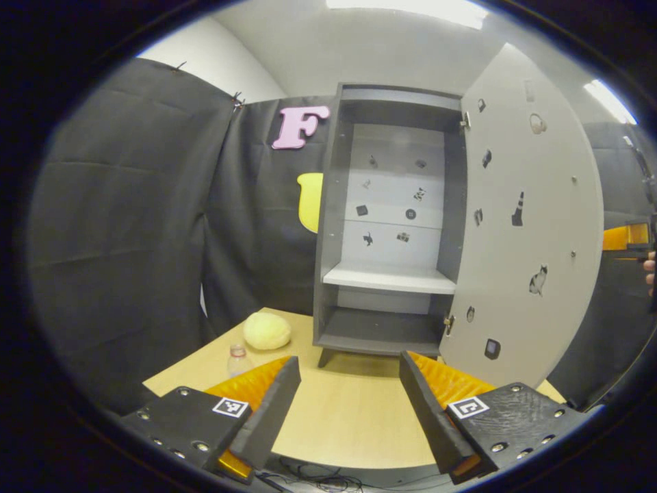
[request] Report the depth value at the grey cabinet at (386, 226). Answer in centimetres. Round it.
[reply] That's 80 centimetres.
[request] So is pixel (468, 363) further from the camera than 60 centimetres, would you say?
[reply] No
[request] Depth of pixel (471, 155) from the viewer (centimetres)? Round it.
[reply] Pixel (471, 155) sits about 42 centimetres away.
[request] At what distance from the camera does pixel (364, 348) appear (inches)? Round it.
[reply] Roughly 21 inches from the viewpoint.
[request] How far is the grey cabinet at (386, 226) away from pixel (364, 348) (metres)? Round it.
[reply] Close to 0.50 metres.
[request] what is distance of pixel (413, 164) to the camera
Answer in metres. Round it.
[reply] That's 0.75 metres.
